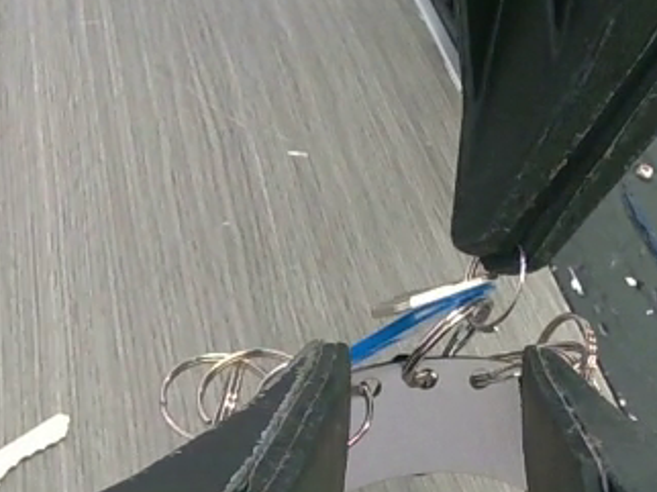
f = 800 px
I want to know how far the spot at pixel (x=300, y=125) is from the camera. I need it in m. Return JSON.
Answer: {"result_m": 0.380}
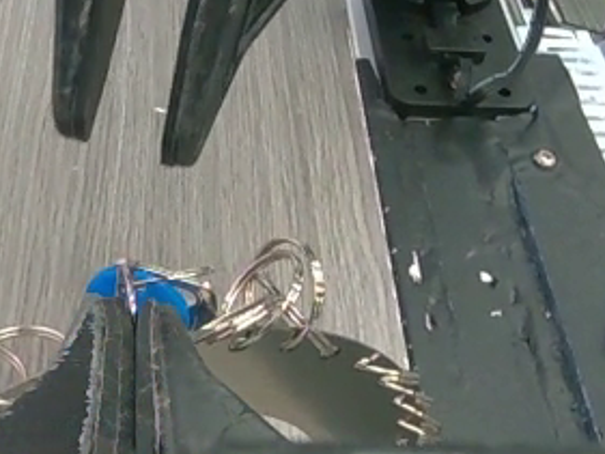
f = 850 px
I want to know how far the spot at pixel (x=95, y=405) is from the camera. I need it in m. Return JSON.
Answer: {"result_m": 0.093}
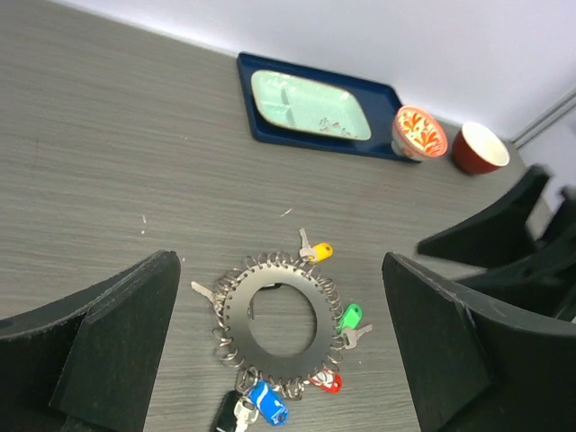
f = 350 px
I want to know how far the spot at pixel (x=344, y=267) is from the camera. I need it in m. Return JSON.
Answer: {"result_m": 0.482}
